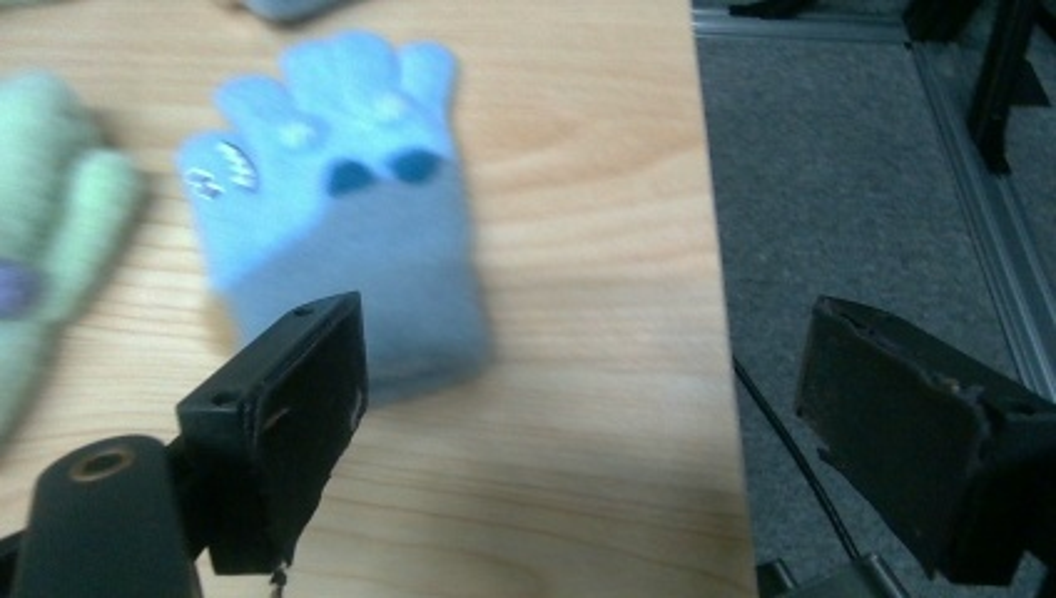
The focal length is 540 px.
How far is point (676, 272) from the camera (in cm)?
14.6
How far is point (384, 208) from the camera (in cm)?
14.3
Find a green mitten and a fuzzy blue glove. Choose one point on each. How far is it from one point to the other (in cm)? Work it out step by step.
Green mitten: at (70, 193), depth ≈ 14.5 cm
Fuzzy blue glove: at (325, 188), depth ≈ 14.9 cm
Difference across the image ≈ 6.8 cm
Depth difference = 14.9 - 14.5 = 0.4 cm
Total distance = sqrt(difference across the image^2 + depth difference^2) = sqrt(6.8^2 + 0.4^2) = 6.8 cm
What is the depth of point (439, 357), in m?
0.127
